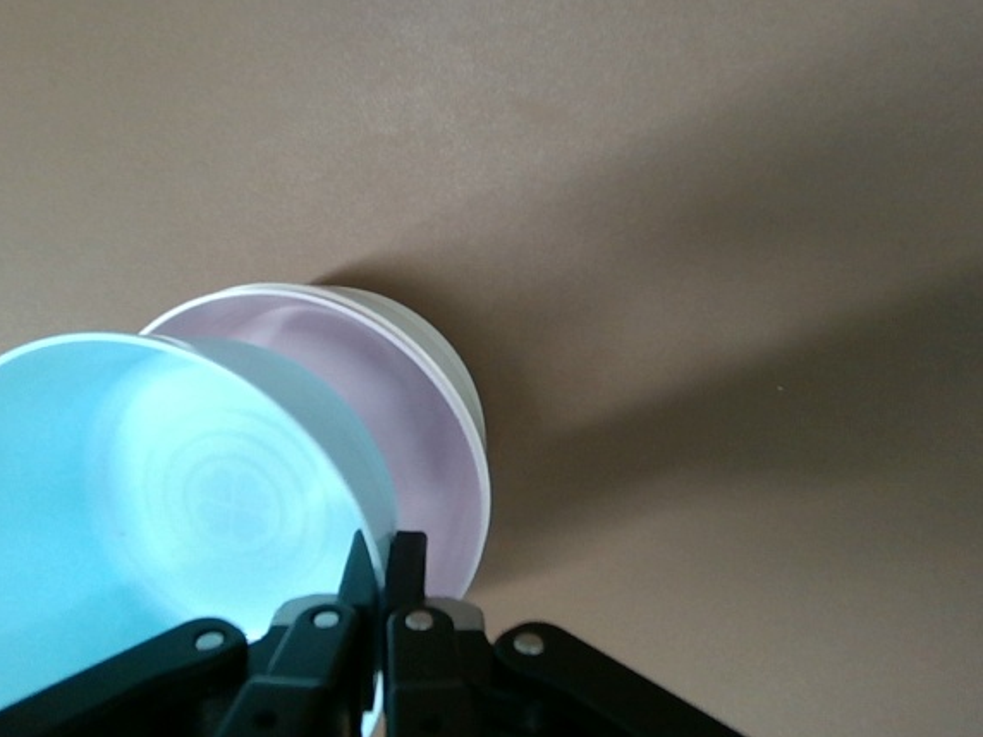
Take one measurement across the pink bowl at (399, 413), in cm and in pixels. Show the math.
Physical size: about 11.1 cm
Edge pixels: (240, 287), (490, 513)
Size in pixels = sqrt((490 - 240)^2 + (513 - 287)^2) = 337 px
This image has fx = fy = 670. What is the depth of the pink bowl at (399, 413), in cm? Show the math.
Distance = focal length * physical size / size in pixels = 670 * 11.1 / 337 = 22.1 cm
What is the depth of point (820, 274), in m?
0.187
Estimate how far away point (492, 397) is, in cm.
22.5
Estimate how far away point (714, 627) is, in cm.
22.4
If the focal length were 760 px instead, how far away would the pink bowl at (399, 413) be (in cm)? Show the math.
Distance = focal length * physical size / size in pixels = 760 * 11.1 / 337 = 25.0 cm
